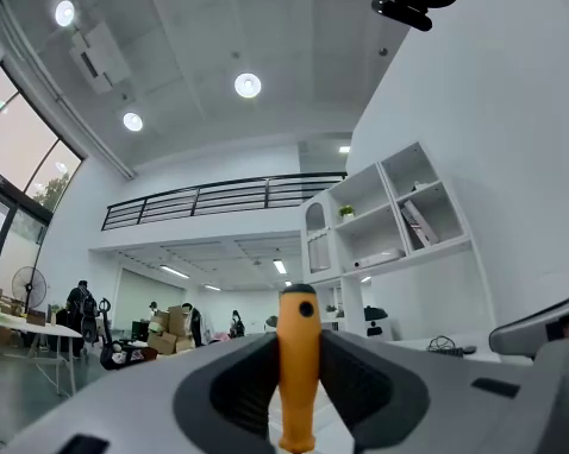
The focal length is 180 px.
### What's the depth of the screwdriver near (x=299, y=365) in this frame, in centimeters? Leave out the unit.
9.2

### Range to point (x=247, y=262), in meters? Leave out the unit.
4.344

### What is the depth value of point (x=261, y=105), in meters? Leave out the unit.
4.126

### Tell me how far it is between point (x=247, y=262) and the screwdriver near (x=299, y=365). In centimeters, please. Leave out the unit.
442.3

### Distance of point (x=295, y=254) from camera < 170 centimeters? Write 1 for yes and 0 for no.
0

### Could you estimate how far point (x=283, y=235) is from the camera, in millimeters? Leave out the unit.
3141

